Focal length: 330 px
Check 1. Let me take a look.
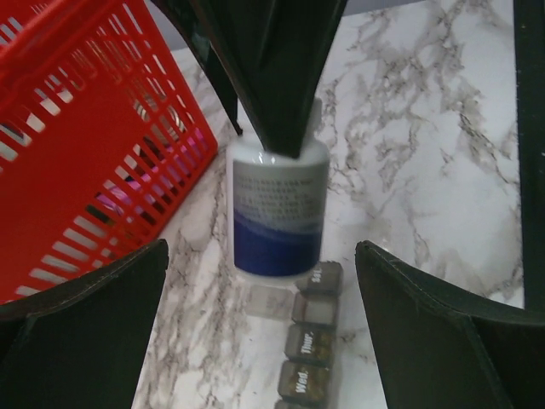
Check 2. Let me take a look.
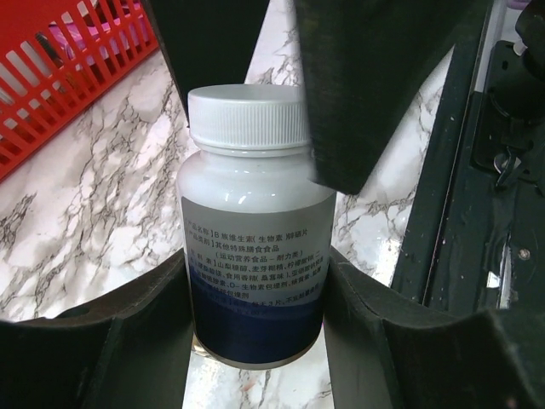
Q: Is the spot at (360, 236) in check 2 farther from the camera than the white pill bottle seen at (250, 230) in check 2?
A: yes
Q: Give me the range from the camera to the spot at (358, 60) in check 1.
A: Along the camera's viewing axis, the spot at (358, 60) in check 1 is 464 millimetres out.
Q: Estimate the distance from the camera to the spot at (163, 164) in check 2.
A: The spot at (163, 164) in check 2 lies at roughly 367 millimetres from the camera.
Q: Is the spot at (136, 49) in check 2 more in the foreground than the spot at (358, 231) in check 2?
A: no
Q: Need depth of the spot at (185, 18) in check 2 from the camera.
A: Seen from the camera, the spot at (185, 18) in check 2 lies at a depth of 102 millimetres.
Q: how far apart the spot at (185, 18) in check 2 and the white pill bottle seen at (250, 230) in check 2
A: From the spot at (185, 18) in check 2 to the white pill bottle seen at (250, 230) in check 2 it is 69 millimetres.
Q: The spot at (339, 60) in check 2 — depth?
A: Relative to the camera, the spot at (339, 60) in check 2 sits at a depth of 55 millimetres.
